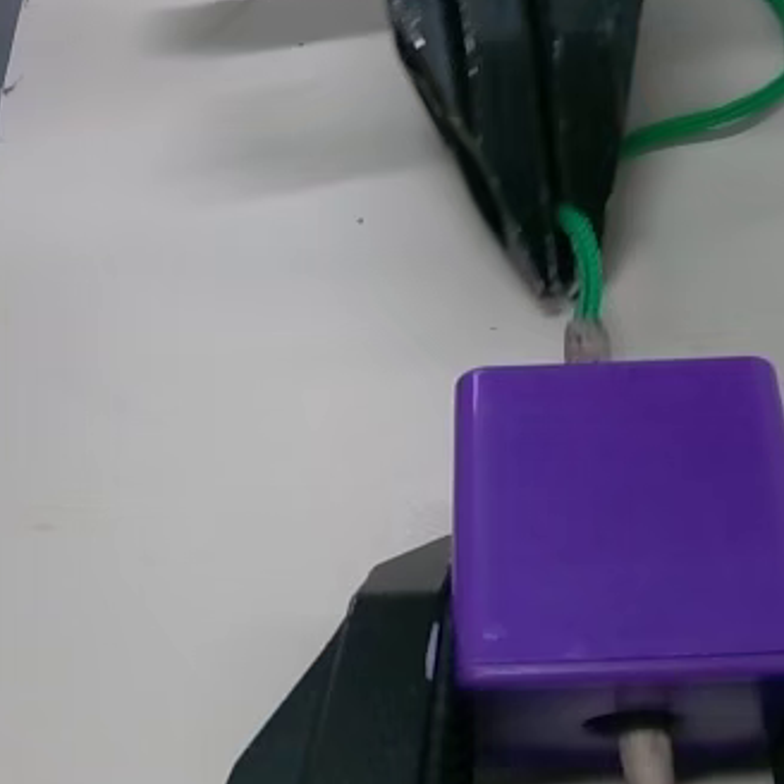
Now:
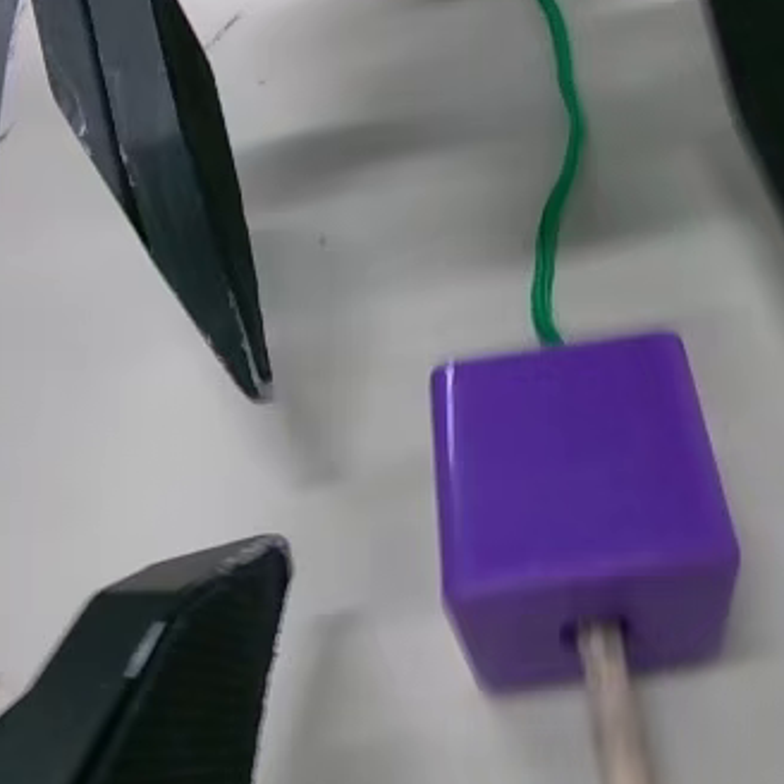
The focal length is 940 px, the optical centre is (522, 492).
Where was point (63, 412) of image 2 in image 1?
[49, 402]
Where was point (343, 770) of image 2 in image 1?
out of view
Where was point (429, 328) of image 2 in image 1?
[476, 328]
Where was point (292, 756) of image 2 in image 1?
out of view
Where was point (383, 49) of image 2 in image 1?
hidden
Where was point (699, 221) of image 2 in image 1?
out of view
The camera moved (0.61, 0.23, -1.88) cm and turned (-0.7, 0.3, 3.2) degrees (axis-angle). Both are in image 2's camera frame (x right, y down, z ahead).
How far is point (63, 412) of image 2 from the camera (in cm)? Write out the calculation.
In image 1: (49, 402)
Lens distortion: small
With the camera's turn undone = (49, 402) rotated by (0.7, -0.3, -3.2) degrees = (38, 417)
Shift in x = 38 − 63 = -25 px
Pixels from centre = 38 − 522 = -484 px
Depth = (focal length × move right − pixels from centre × move ahead) ÷ shift = (940 × 0.61 − (-484) × (-1.88)) ÷ (-25) = (573.4 − 909.92) ÷ (-25) = -336.52 ÷ (-25) = 13.5 cm
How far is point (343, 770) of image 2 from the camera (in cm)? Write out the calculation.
In image 1: out of view, so can't triangulate
Depth ≈ 10.7 cm
